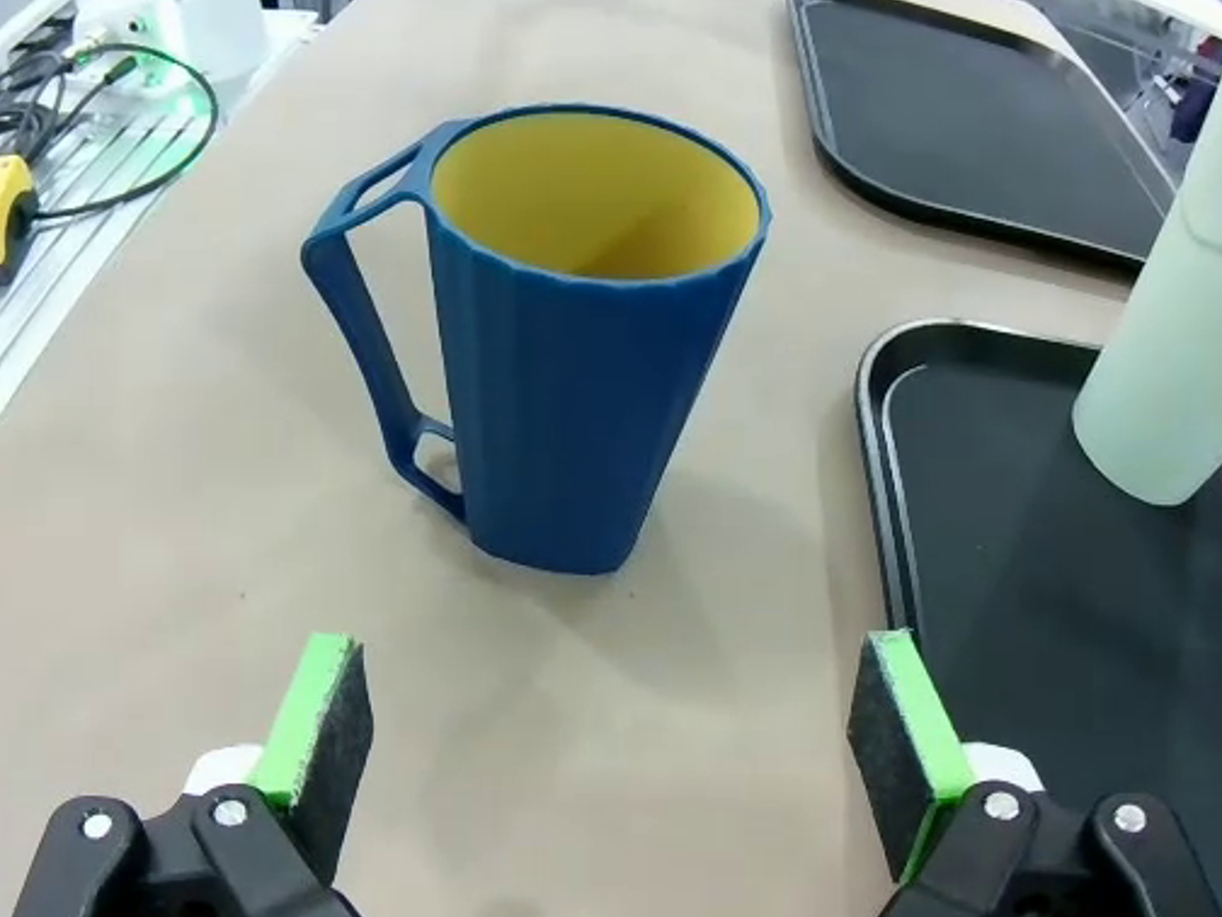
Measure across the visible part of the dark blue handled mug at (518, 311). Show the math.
True span ~ 10.0 cm
Endpoints: (318, 226), (699, 388)
Span in the image = sqrt((699 - 318)**2 + (388 - 226)**2) = 414 px
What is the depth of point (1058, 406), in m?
0.34
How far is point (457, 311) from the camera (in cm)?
18.8
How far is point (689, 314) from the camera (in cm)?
18.1
